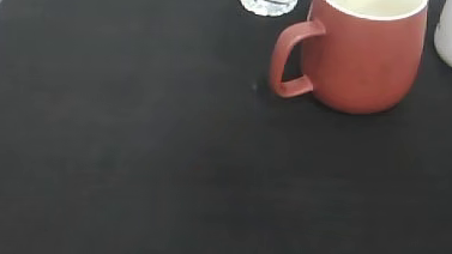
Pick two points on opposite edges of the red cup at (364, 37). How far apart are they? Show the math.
Actual size: about 8.7 cm
Edge pixels: (303, 22), (421, 51)
Size in pixels = sqrt((421 - 303)^2 + (51 - 22)^2) = 122 px
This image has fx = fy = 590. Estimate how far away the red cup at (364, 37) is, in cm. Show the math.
Distance = focal length * actual size / size in pixels = 590 * 8.7 / 122 = 42.1 cm
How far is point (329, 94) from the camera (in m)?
0.44
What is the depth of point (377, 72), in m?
0.42
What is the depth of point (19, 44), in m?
0.48
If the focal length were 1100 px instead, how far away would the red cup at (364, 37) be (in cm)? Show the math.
Distance = focal length * actual size / size in pixels = 1100 * 8.7 / 122 = 78.4 cm
